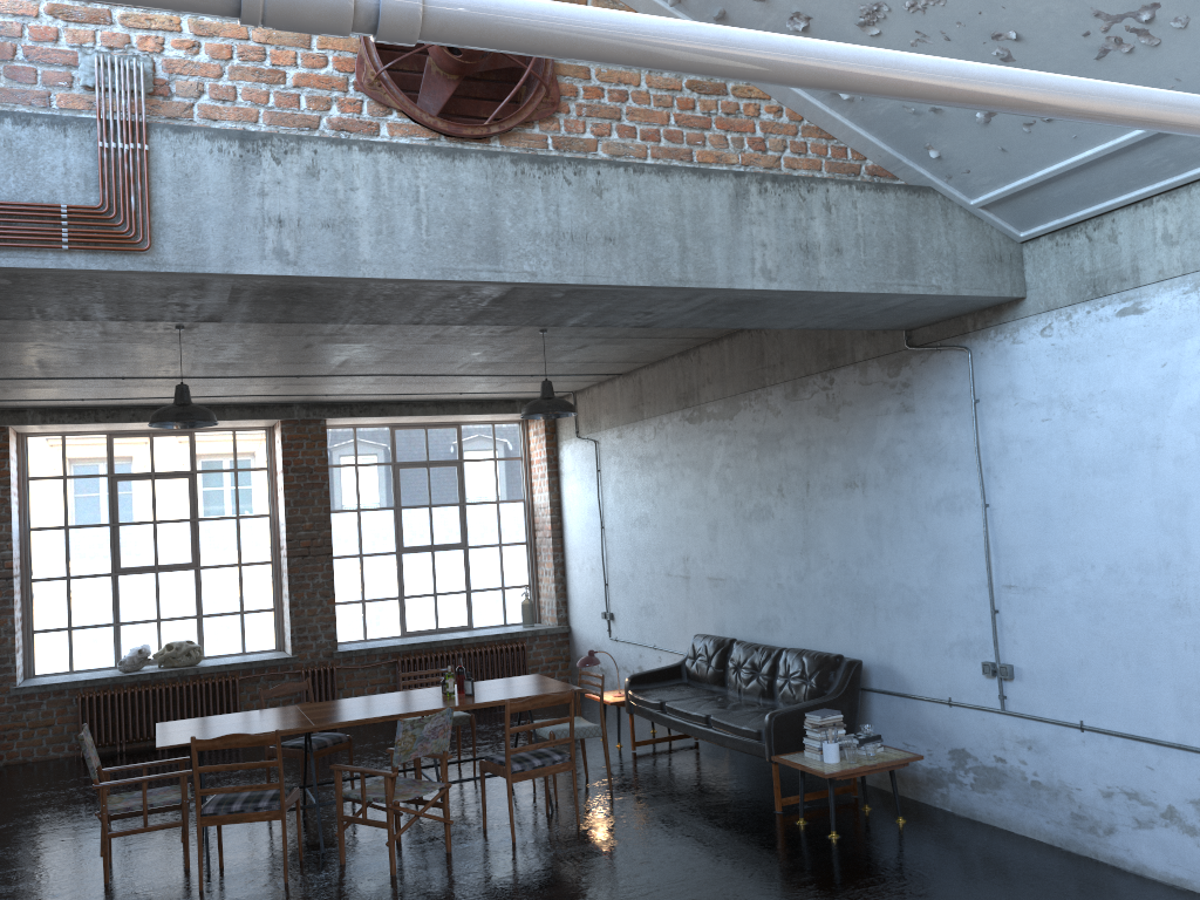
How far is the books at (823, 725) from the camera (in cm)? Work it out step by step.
Edge pixels: (803, 725), (843, 722)
Real size ~ 28.5 cm
Size in pixels = sqrt((843 - 803)**2 + (725 - 722)**2) = 40 px
Focal length ~ 1040 px
Distance = focal length * real size / size in pixels = 1040 * 28.5 / 40 = 741.0 cm
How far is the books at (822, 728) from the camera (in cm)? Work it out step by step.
Edge pixels: (803, 726), (846, 728)
Real size ~ 30.1 cm
Size in pixels = sqrt((846 - 803)**2 + (728 - 726)**2) = 43 px
Distance = focal length * real size / size in pixels = 1040 * 30.1 / 43 = 728.0 cm
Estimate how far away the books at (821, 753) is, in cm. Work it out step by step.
Edge pixels: (803, 751), (841, 755)
Real size ~ 27.0 cm
Size in pixels = sqrt((841 - 803)**2 + (755 - 751)**2) = 38 px
Distance = focal length * real size / size in pixels = 1040 * 27.0 / 38 = 738.9 cm
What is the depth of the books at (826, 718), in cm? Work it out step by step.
Edge pixels: (805, 718), (843, 718)
Real size ~ 27.2 cm
Size in pixels = 843 - 805 = 38 px
Distance = focal length * real size / size in pixels = 1040 * 27.2 / 38 = 744.4 cm
